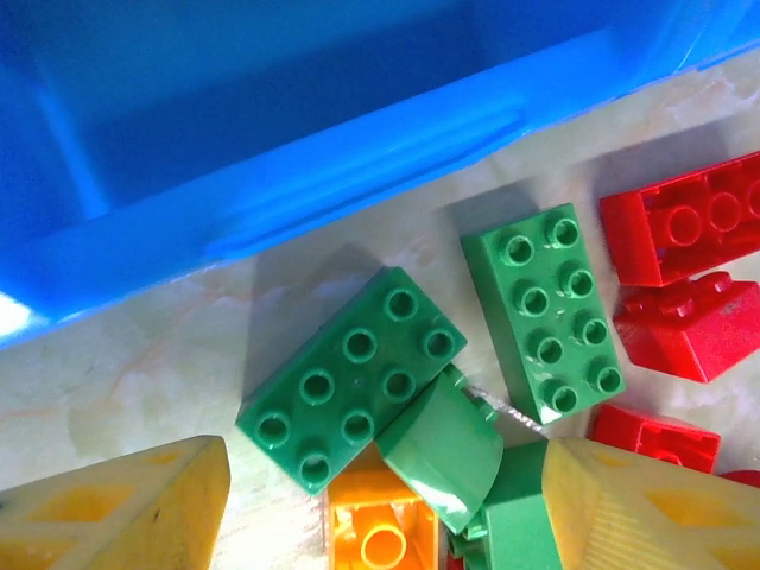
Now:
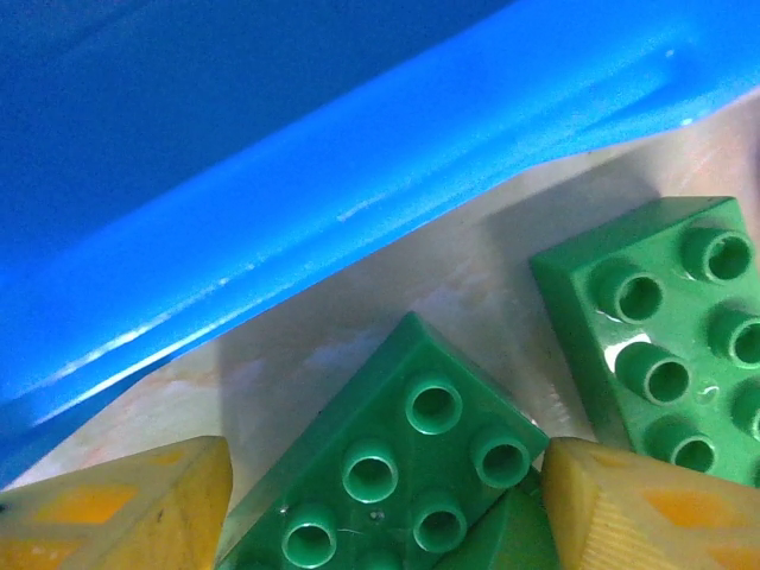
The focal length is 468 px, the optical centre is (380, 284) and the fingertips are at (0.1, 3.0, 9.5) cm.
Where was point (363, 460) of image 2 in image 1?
[357, 333]
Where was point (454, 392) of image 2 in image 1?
[414, 297]
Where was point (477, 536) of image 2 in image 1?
[421, 395]
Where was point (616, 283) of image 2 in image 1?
[507, 240]
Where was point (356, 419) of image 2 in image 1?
[350, 316]
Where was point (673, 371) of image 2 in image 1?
[538, 295]
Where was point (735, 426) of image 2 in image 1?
[574, 336]
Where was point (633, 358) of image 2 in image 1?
[517, 288]
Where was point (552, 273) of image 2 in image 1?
[472, 241]
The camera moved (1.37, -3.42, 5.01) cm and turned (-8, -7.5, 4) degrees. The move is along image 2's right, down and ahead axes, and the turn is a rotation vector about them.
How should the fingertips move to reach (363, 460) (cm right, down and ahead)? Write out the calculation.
In image 1: (357, 333)
Lens distortion: small
Corrected for the turn = (357, 333) rotated by (8, 7.5, -4) degrees = (420, 267)
Parallax in y = 267 − 460 = -193 px
Pixels from centre = 267 − 284 = -17 px
Depth = (focal length × move down − pixels from centre × move ahead) / parallax = (468 × (-3.42) − (-17) × 5.01) / (-193) = (-1600.56 − (-85.17)) / (-193) = -1515.39 / (-193) = 7.9 cm
Right of the camera = (x − centre x) × depth / focal length = (363 − 380) × 7.9 / 468 = -0.3 cm
Down from the camera = (y − centre y) × depth / focal length = (460 − 284) × 7.9 / 468 = 3.0 cm
From the fingertips = (right, down, depth) − fingertips = (-0.3, 3.0, 7.9) − (0.1, 3.0, 9.5) = (-0.4, 0.0, -1.6) cm
If I closed now, would that point be between the fingertips? yes
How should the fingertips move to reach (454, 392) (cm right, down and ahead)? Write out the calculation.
In image 1: (414, 297)
Lens distortion: small
Corrected for the turn = (414, 297) rotated by (8, 7.5, -4) degrees = (476, 226)
Parallax in y = 226 − 392 = -166 px
Pixels from centre = 226 − 284 = -58 px
Depth = (focal length × move down − pixels from centre × move ahead) / parallax = (468 × (-3.42) − (-58) × 5.01) / (-166) = (-1600.56 − (-290.58)) / (-166) = -1309.98 / (-166) = 7.9 cm
Right of the camera = (x − centre x) × depth / focal length = (454 − 380) × 7.9 / 468 = 1.2 cm
Down from the camera = (y − centre y) × depth / focal length = (392 − 284) × 7.9 / 468 = 1.8 cm
From the fingertips = (right, down, depth) − fingertips = (1.2, 1.8, 7.9) − (0.1, 3.0, 9.5) = (1.1, -1.2, -1.6) cm
If I closed now, would that point be between the fingertips? no
